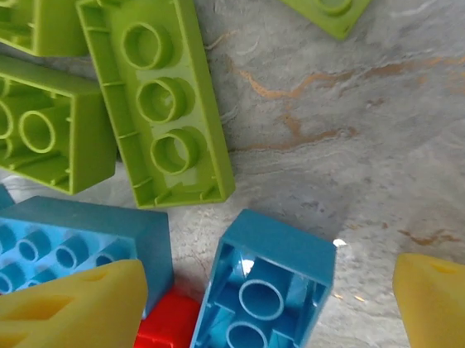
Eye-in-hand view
Input: Is the long green brick seen at (x=158, y=92) on the gripper's right or left side? Answer in a sentence.
Output: Relative to the gripper, the long green brick seen at (x=158, y=92) is on the left.
Input: Please report the distance between the lens and the long green brick seen at (x=158, y=92). Answer in a sentence.
Output: The range from the camera to the long green brick seen at (x=158, y=92) is 0.098 m.
Input: Tell me how far the end effector's fingertips are from the upturned light blue brick seen at (x=269, y=283). Answer in a sentence.
Output: The straight-line distance between the gripper tips and the upturned light blue brick seen at (x=269, y=283) is 0.006 m.
Input: how much up/down does the arm need to go, in the end effector's frame, to face the long green brick seen at (x=158, y=92) straight on
Answer in a sentence.
Output: In the wrist camera image, the vertical offset of the long green brick seen at (x=158, y=92) from the gripper's pointing line is 0.046 m up.
